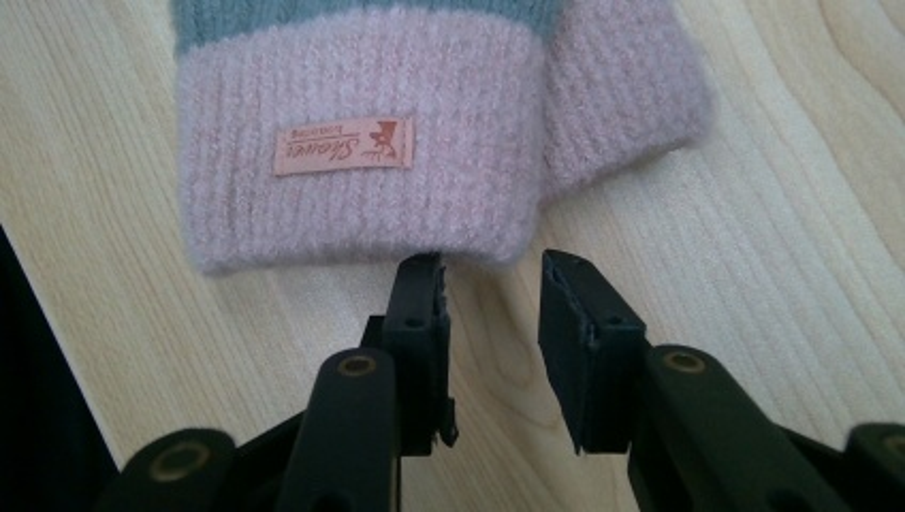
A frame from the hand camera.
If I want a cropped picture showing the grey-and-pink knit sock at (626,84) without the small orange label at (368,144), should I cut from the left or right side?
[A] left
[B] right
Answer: [A]
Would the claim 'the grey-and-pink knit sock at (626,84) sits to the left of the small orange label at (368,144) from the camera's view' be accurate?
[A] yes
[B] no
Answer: [B]
